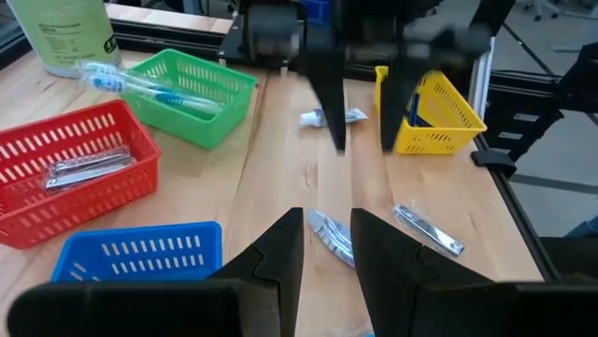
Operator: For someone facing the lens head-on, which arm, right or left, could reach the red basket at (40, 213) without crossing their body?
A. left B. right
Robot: B. right
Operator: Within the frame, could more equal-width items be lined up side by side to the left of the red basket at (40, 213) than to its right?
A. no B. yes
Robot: A. no
